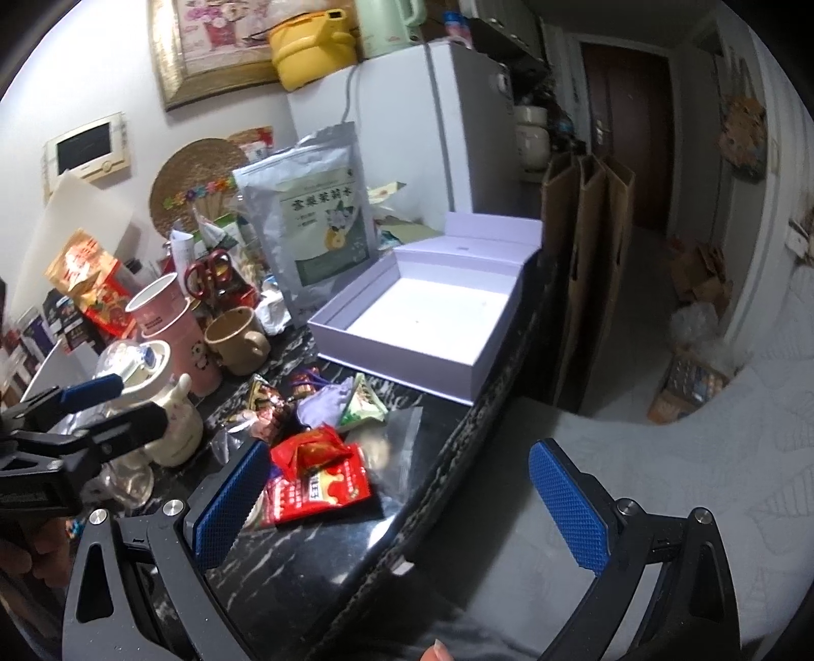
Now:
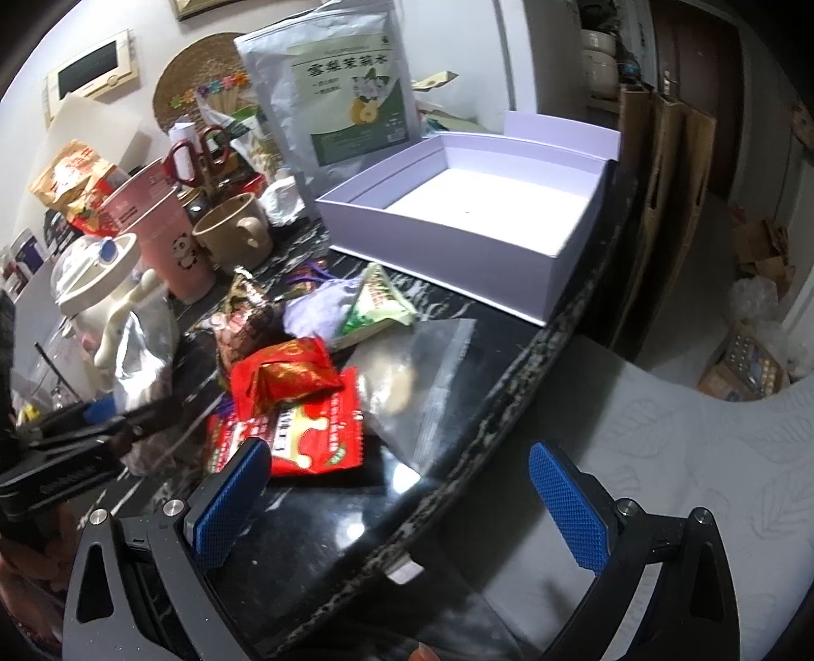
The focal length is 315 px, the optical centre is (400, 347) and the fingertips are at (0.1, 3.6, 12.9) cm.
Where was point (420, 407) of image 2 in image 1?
[396, 463]
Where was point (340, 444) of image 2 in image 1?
[355, 487]
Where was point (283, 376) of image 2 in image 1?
[314, 451]
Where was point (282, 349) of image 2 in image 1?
[310, 434]
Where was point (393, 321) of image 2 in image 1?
[372, 418]
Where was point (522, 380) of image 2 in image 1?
[460, 441]
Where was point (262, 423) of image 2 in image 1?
[296, 483]
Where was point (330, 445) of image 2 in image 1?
[348, 488]
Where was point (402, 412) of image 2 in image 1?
[386, 467]
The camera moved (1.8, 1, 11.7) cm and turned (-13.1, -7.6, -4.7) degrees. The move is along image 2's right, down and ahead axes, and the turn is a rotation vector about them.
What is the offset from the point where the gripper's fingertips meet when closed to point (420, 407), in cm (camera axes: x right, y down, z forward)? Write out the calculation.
Match in image 1: (396, 463)
Lens distortion: too large to triangulate
Depth ≈ 16.8 cm
Right of the camera = (x - centre x) * depth / focal length = (420 - 400) * 16.8 / 315 = 1.1 cm
Down from the camera = (y - centre y) * depth / focal length = (407 - 347) * 16.8 / 315 = 3.2 cm
Offset = (right, down, depth) - fingertips = (1.1, 3.2, 16.8) - (0.1, 3.6, 12.9) = (1.0, -0.4, 3.9) cm
Between the fingers? no
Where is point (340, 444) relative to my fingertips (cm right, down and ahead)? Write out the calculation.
Match in image 1: (355, 487)
Lens distortion: too large to triangulate
Depth ≈ 14.7 cm
Right of the camera ≈ -3.0 cm
Down from the camera ≈ 4.8 cm
Offset = (right, down, depth) - fingertips = (-3.0, 4.8, 14.7) - (0.1, 3.6, 12.9) = (-3.1, 1.2, 1.8) cm
Between the fingers? maybe
